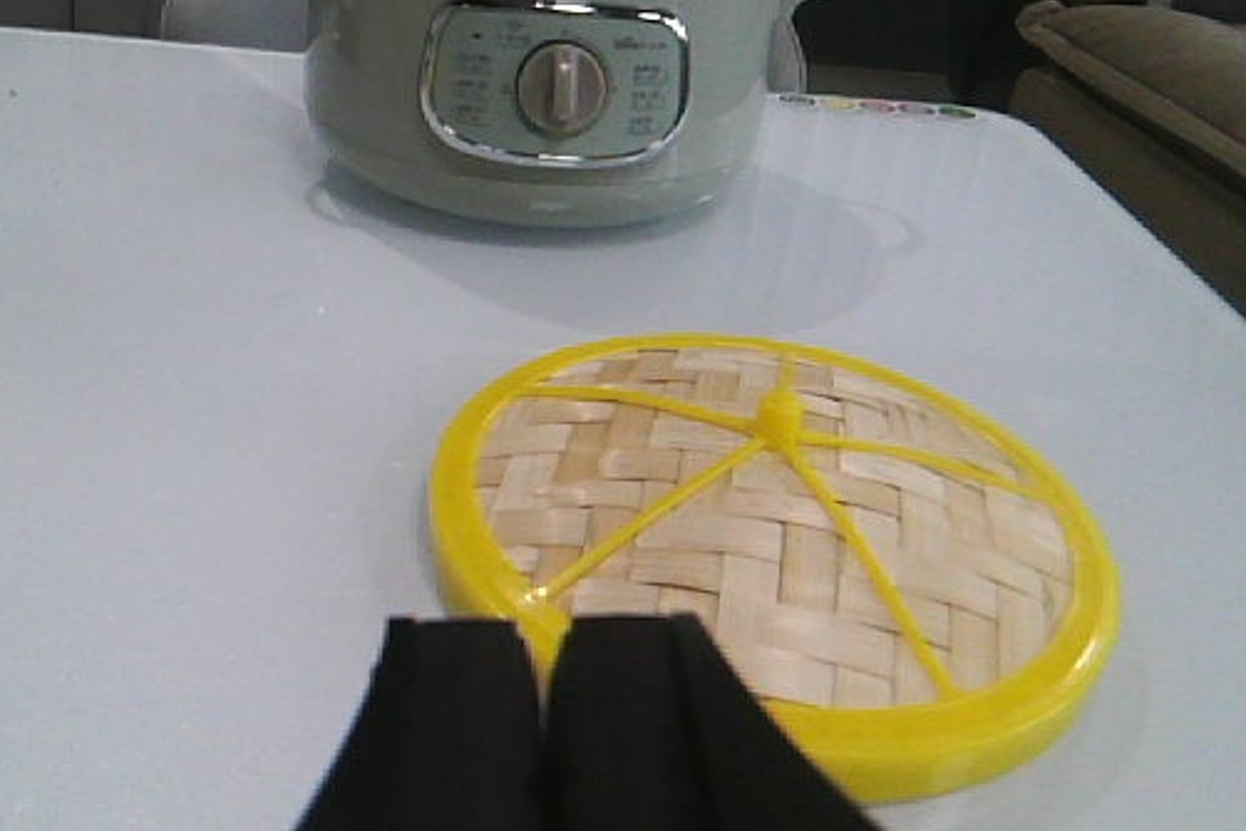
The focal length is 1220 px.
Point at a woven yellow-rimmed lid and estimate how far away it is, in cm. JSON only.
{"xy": [904, 581], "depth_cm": 35.4}
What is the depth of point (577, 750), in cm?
9.4
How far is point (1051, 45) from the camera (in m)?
1.577
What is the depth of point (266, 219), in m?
0.607
